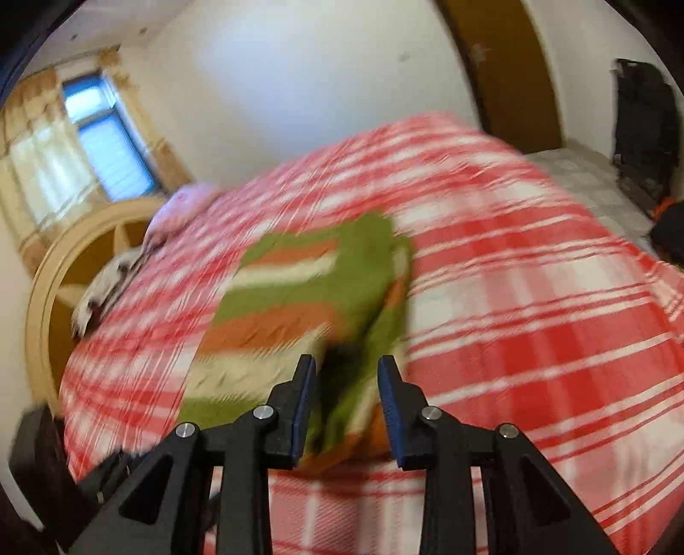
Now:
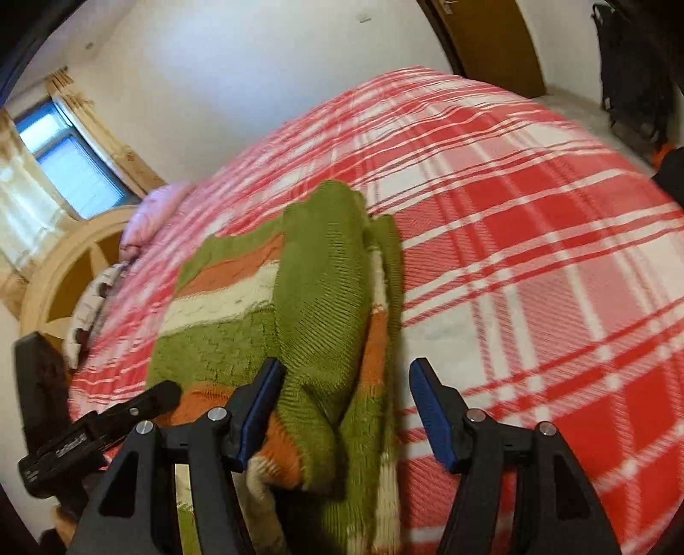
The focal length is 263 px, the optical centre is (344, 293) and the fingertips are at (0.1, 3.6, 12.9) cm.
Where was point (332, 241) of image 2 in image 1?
[375, 260]
